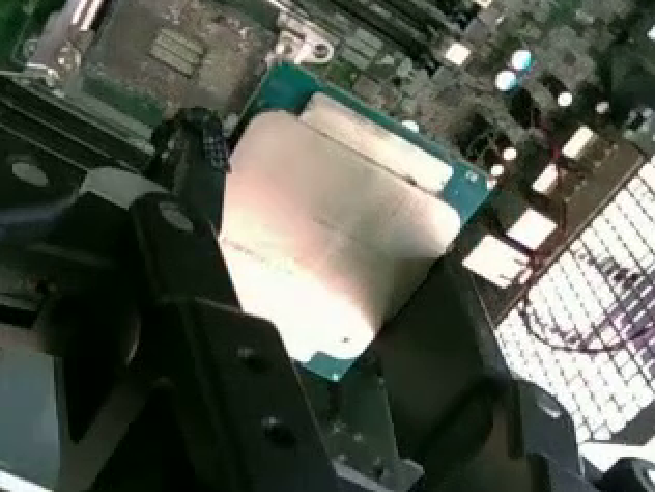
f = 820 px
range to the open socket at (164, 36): 31.1 centimetres.
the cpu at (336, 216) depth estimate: 15.6 centimetres.
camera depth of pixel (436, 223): 15.6 centimetres.
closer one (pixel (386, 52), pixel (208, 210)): Pixel (208, 210).
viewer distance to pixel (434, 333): 15.0 centimetres.
